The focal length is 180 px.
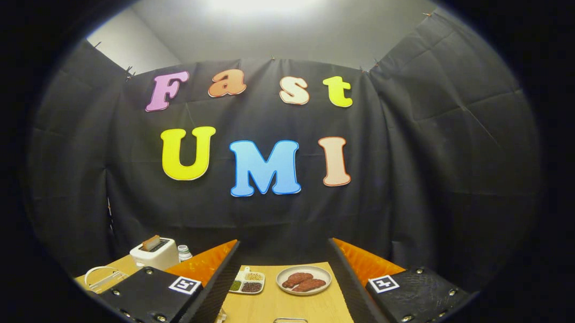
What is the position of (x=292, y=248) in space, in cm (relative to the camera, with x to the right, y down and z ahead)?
(2.4, 49.0, 76.6)

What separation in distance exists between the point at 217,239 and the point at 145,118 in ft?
2.69

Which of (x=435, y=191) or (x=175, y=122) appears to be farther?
(x=175, y=122)

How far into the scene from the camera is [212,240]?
697 mm

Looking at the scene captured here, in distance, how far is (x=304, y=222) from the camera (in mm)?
801

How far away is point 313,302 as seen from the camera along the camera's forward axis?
1.152 feet

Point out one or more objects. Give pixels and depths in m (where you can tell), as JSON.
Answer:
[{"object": "light wooden worktop", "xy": [255, 316]}, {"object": "white toaster", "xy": [154, 252], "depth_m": 0.371}, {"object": "pale rack", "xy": [102, 278]}]

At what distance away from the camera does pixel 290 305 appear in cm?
34.8

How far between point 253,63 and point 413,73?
91.9 cm

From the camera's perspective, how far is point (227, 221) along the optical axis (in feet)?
2.40

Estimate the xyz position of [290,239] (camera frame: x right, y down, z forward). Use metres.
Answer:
(0.013, 0.428, 0.774)

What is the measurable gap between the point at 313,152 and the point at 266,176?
266mm

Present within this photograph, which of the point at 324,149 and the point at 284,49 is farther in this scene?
the point at 284,49

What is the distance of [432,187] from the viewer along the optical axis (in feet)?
1.99

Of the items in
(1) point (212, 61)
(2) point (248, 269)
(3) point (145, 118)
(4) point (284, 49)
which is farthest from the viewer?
(4) point (284, 49)

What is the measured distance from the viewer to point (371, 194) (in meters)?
0.86

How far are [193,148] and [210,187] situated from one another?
226 millimetres

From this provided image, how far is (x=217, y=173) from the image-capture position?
75.6 centimetres
